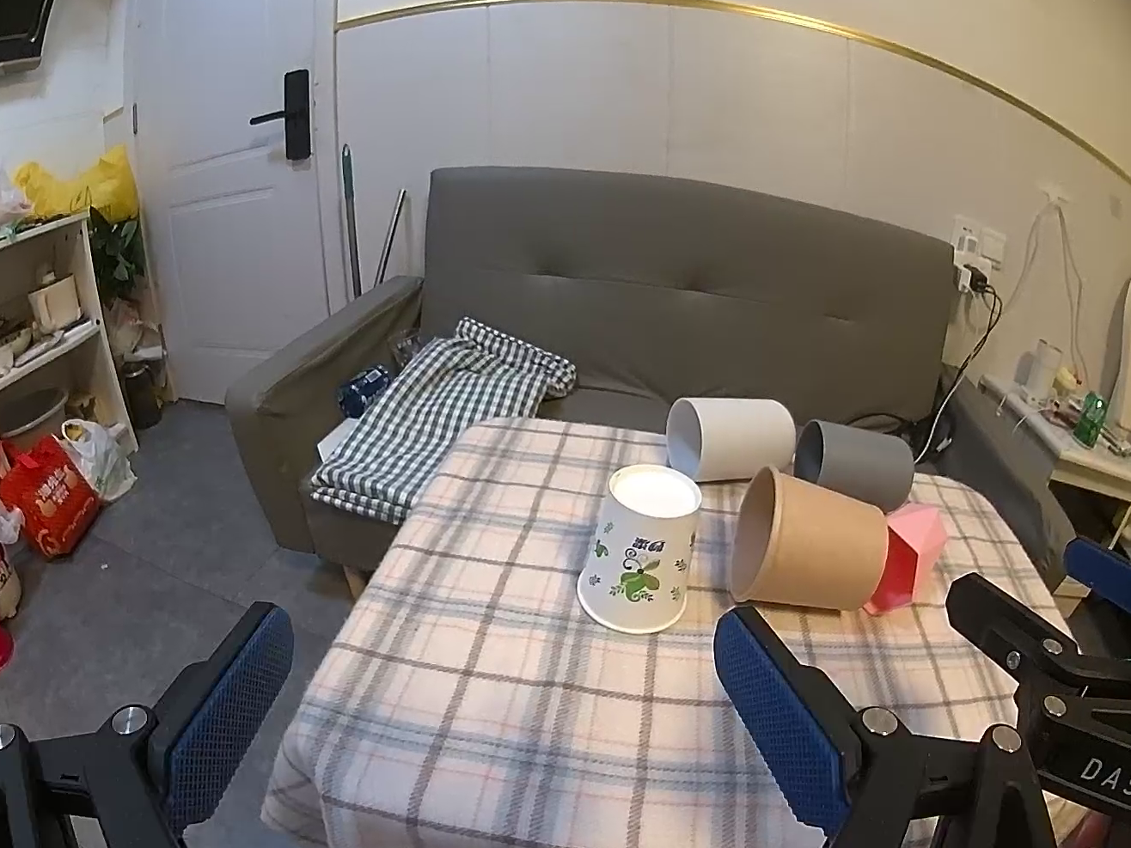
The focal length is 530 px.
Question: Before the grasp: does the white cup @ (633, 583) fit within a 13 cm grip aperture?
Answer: Yep.

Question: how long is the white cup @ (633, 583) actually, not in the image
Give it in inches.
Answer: 4.0 in.

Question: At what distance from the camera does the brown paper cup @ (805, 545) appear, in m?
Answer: 0.270 m.

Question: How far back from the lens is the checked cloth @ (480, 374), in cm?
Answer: 97.4 cm.

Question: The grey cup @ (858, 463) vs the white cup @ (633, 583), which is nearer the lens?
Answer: The white cup.

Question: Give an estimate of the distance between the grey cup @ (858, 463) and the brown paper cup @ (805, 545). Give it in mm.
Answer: 163 mm.

